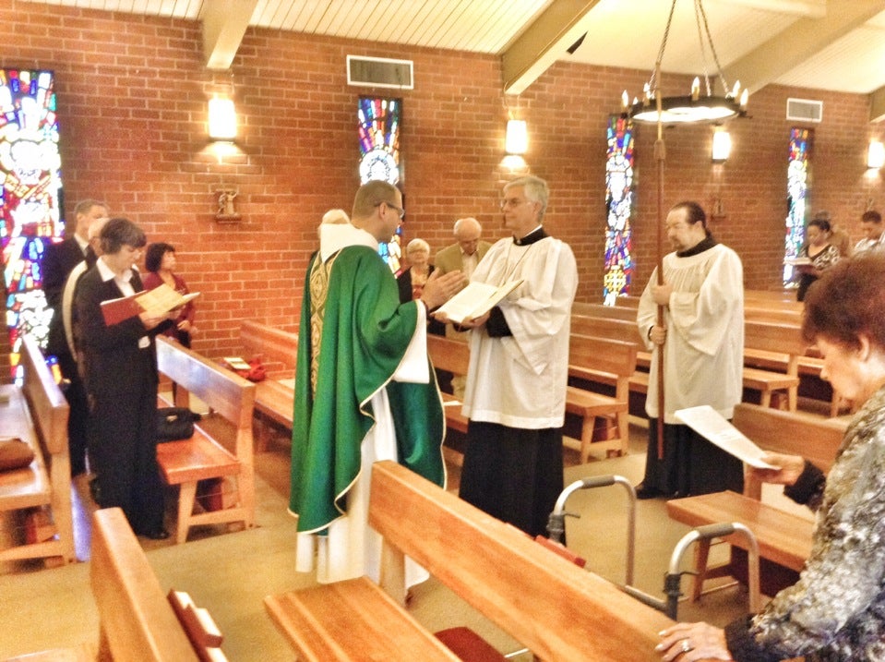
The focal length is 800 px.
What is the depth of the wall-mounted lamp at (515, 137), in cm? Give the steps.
Opposite edges: (516, 119), (516, 154)
Actual size ≈ 37.7 cm
Size in pixels = 154 − 119 = 35 px
Distance from the camera = focal length × actual size / size in pixels = 800 × 37.7 / 35 = 861.7 cm
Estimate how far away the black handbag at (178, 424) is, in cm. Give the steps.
Opposite edges: (156, 417), (201, 417)
Actual size ≈ 24.3 cm
Size in pixels = 201 − 156 = 45 px
Distance from the camera = focal length × actual size / size in pixels = 800 × 24.3 / 45 = 432.0 cm
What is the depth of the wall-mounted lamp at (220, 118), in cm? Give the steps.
Opposite edges: (222, 97), (222, 140)
Actual size ≈ 38.2 cm
Size in pixels = 140 − 97 = 43 px
Distance from the camera = focal length × actual size / size in pixels = 800 × 38.2 / 43 = 710.7 cm
